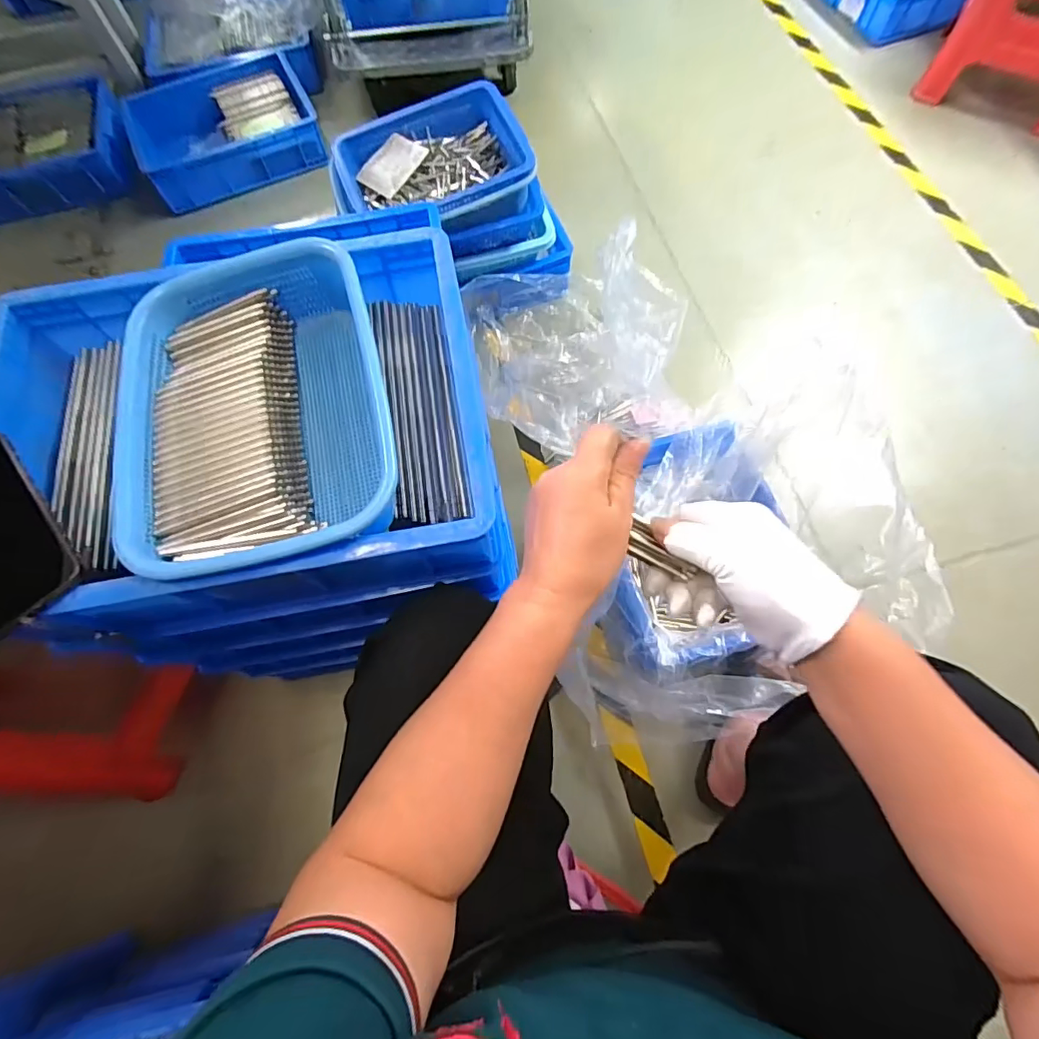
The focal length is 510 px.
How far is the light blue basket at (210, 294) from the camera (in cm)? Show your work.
Endpoints: (252, 251), (252, 564)
Real span: about 26.9 cm
Span in the image = 564 - 251 = 313 px
Distance = focal length * real span / span in the image = 510 * 26.9 / 313 = 43.8 cm
